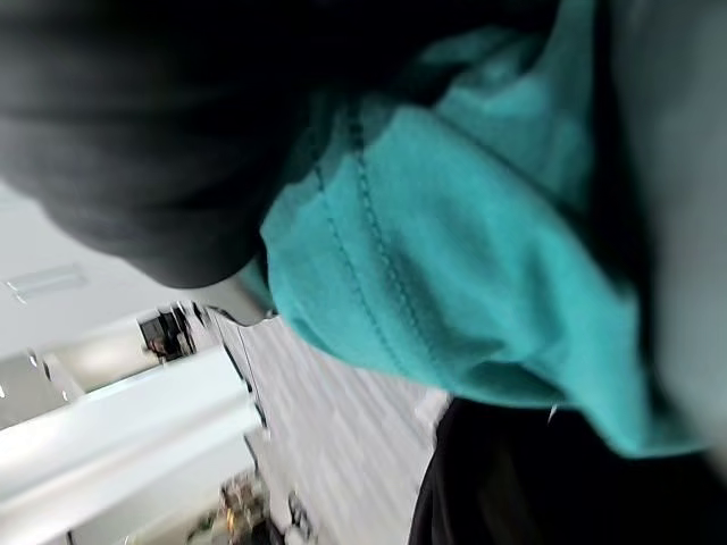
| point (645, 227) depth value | 0.068 m |
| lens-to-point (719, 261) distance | 0.059 m |
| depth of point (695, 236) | 0.061 m |
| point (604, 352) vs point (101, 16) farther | Point (604, 352) |
